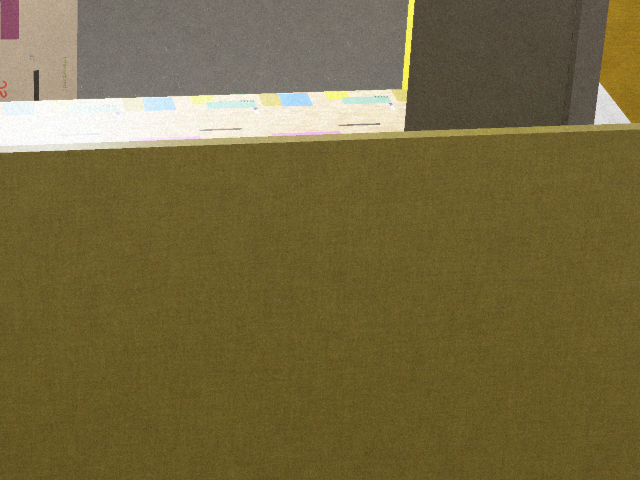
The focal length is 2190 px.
How far away from the viewer does the surface at (x=491, y=320) sit?

Around 3.0m.

Let me know the depth of the surface at (x=55, y=326).

Around 2.9m.

Which is further off, the surface at (x=454, y=128) or the surface at (x=607, y=85)?

The surface at (x=607, y=85).

The surface at (x=461, y=97) — depth?

Around 3.3m.

From the camera's point of view, is the surface at (x=520, y=414) more than 2.4m away? Answer yes or no.

Yes.

